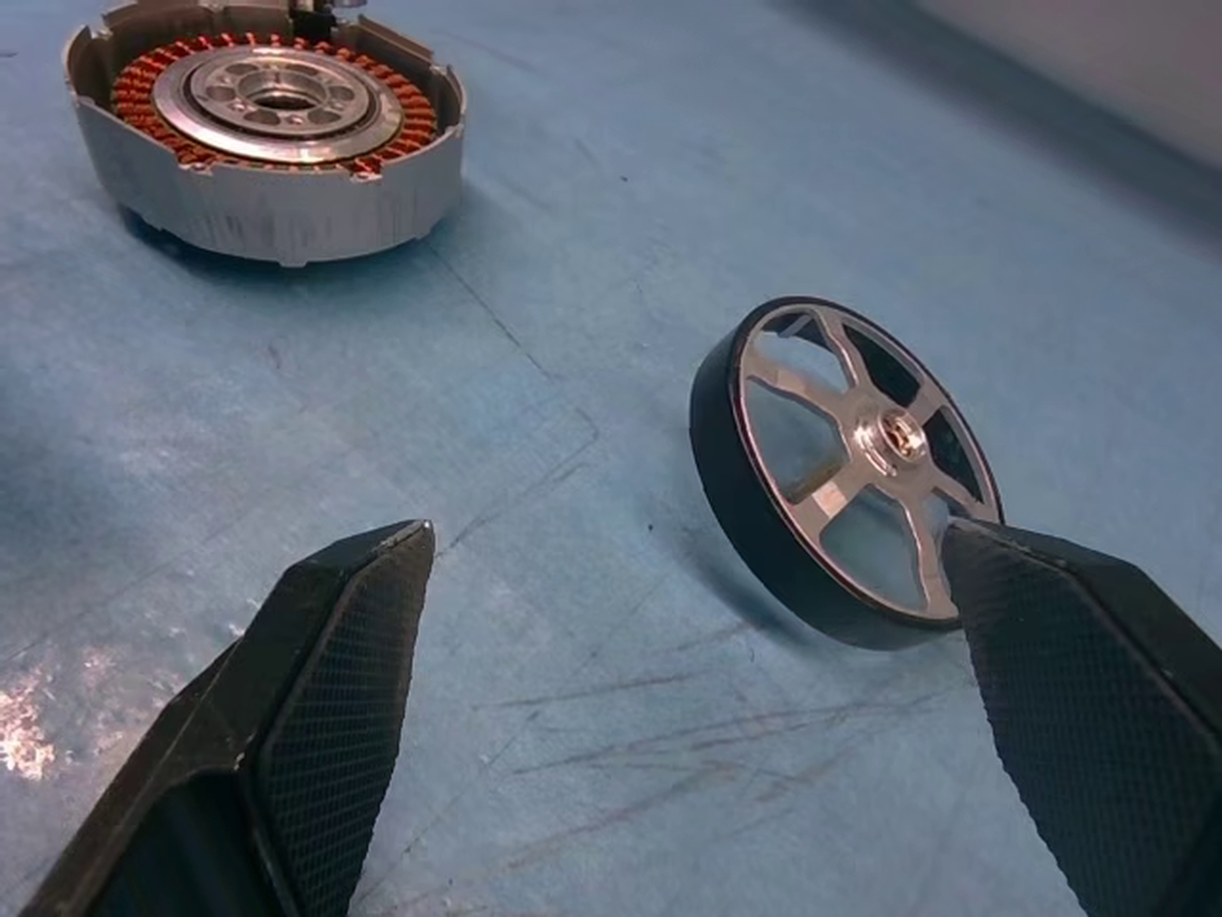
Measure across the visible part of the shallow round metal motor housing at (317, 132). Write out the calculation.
Real span ≈ 8.8 cm
Edge pixels: (83, 132), (463, 132)
Span in the image = 463 − 83 = 380 px
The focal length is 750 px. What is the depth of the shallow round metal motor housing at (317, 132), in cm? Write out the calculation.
Distance = focal length × real span / span in the image = 750 × 8.8 / 380 = 17.4 cm
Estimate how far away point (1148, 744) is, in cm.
6.4
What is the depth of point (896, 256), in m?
0.281
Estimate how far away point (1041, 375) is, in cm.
25.7
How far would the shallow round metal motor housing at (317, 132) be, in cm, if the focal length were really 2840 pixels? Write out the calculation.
Distance = focal length × real span / span in the image = 2840 × 8.8 / 380 = 65.8 cm
